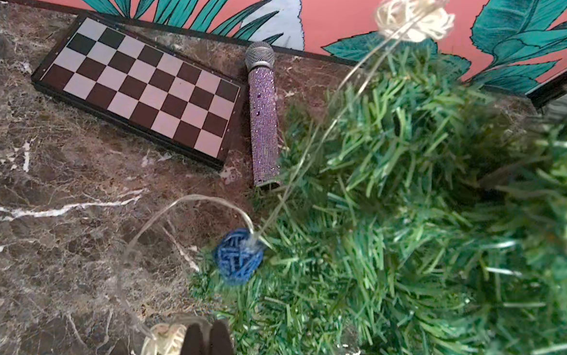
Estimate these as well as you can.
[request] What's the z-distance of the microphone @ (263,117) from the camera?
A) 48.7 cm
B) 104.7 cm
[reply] A) 48.7 cm
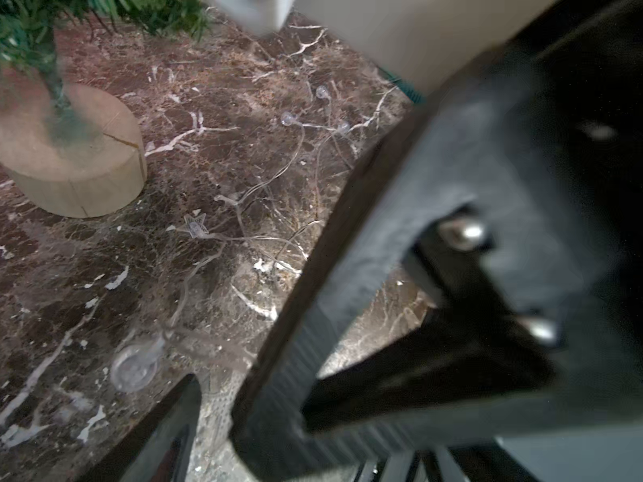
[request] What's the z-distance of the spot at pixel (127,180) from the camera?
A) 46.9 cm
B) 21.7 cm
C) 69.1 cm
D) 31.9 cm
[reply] B) 21.7 cm
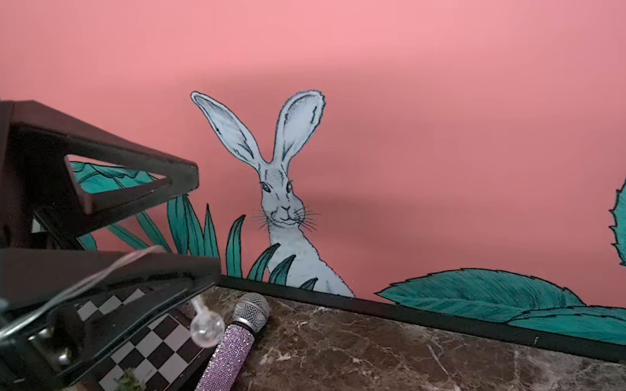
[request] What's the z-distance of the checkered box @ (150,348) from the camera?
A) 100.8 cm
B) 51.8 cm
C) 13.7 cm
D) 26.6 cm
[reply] B) 51.8 cm
